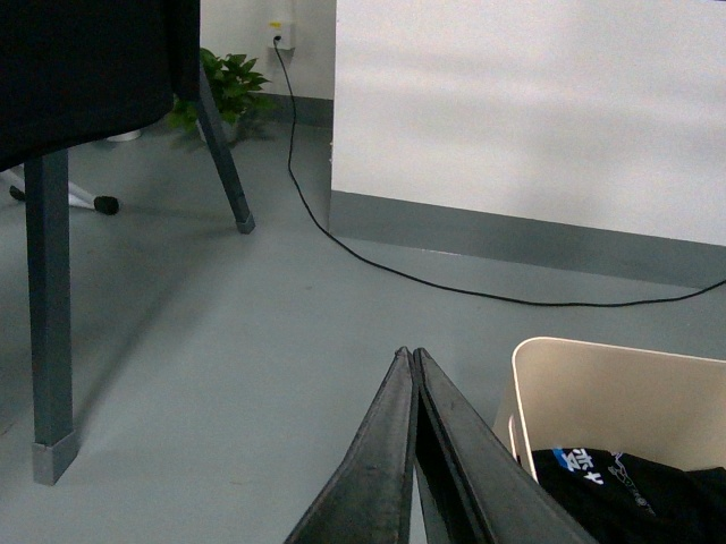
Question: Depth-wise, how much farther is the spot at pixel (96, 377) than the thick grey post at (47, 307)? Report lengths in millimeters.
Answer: 189 mm

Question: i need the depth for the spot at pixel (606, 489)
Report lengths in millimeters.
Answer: 553 mm

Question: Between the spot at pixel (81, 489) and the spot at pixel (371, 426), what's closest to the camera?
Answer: the spot at pixel (371, 426)

